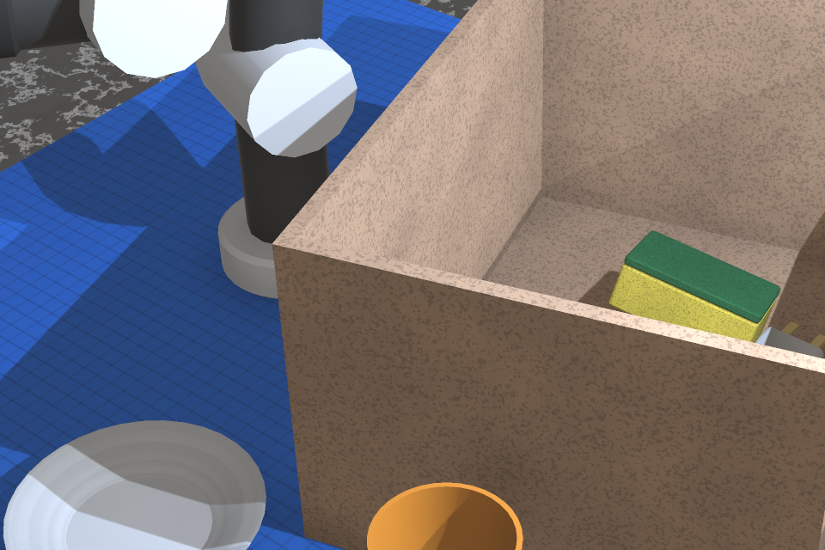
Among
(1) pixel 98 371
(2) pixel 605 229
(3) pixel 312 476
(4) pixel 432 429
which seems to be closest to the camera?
(4) pixel 432 429

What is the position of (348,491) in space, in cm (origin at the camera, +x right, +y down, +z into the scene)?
(-3.7, 12.6, 94.4)

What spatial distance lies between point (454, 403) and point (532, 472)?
0.186 feet

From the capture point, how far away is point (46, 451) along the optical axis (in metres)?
1.055

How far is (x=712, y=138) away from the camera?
45.99 inches

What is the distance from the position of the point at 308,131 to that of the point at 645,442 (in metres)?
0.383

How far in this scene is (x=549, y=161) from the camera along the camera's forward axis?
4.064ft

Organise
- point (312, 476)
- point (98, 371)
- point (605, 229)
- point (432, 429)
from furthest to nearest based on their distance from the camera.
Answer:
point (605, 229) > point (98, 371) > point (312, 476) > point (432, 429)

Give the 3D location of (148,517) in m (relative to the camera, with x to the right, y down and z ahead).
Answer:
(-0.163, 0.149, 0.998)

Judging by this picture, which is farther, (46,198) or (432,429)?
(46,198)

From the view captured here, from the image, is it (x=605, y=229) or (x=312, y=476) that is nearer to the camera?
(x=312, y=476)

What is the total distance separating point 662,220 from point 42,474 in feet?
1.641

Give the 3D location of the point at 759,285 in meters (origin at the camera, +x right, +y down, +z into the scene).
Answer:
(0.230, 0.007, 1.075)

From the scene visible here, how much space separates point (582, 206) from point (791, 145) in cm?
17.7

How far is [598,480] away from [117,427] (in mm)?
342

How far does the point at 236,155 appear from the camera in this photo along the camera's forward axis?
1.332 meters

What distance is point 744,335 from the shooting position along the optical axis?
1040mm

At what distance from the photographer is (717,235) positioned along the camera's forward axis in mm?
1213

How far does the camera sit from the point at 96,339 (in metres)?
1.147

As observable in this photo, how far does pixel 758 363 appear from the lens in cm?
76.6

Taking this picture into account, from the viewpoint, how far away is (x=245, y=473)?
1.006 m

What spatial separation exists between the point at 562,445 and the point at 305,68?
0.352 metres

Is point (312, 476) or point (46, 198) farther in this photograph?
point (46, 198)
